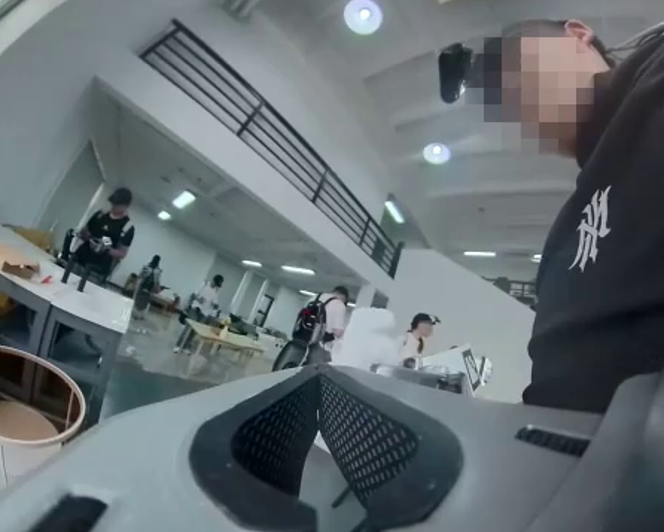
> distance camera the spot at pixel x=136, y=85
Answer in a sentence.
The spot at pixel x=136, y=85 lies at roughly 1.44m from the camera.
> If I'm looking through this camera, how far away is the spot at pixel x=291, y=203? Answer in a sentence.
The z-distance from the camera to the spot at pixel x=291, y=203 is 3.13m.
> I'd like the distance from the camera to the spot at pixel x=201, y=149. Answer in a sentence.
From where the picture was taken, the spot at pixel x=201, y=149 is about 2.13m away.
> Estimate depth: the spot at pixel x=139, y=87. Answer in a sentence.
Seen from the camera, the spot at pixel x=139, y=87 lies at a depth of 1.47m.
> What is the depth value of the spot at pixel x=219, y=137? Answer in a sentence.
The spot at pixel x=219, y=137 appears at a camera distance of 2.25m.
